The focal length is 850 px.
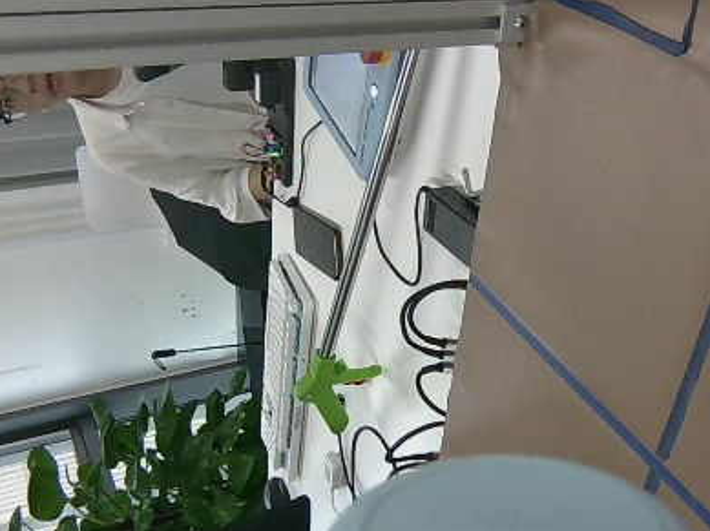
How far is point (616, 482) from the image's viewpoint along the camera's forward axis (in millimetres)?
120

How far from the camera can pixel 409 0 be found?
20.42 inches

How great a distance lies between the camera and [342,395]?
1243 millimetres

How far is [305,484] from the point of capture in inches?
58.65

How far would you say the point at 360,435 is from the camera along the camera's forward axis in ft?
3.925

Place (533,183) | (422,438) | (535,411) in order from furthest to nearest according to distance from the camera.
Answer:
(422,438)
(535,411)
(533,183)

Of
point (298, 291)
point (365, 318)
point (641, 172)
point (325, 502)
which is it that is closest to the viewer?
point (641, 172)

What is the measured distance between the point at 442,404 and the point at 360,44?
45.0 centimetres

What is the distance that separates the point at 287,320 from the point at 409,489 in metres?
1.206

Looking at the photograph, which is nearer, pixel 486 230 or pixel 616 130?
pixel 616 130

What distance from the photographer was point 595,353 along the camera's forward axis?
567mm

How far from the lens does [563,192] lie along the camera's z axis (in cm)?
57.0

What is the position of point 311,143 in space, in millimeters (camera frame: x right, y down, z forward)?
(-59, -166, 1175)

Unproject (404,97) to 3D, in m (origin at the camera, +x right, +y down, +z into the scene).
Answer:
(0.048, -0.162, 0.830)

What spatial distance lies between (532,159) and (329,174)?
0.560 meters

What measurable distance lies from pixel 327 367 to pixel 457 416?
11.44 inches

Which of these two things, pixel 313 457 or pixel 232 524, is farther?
pixel 313 457

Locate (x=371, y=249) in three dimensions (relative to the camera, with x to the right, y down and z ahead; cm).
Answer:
(2.1, -2.0, 104.8)

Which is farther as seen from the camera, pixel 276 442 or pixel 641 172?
pixel 276 442

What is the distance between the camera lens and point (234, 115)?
5.108 feet

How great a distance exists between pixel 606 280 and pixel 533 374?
0.412 feet

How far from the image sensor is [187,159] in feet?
5.483

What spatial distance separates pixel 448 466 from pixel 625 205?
423mm
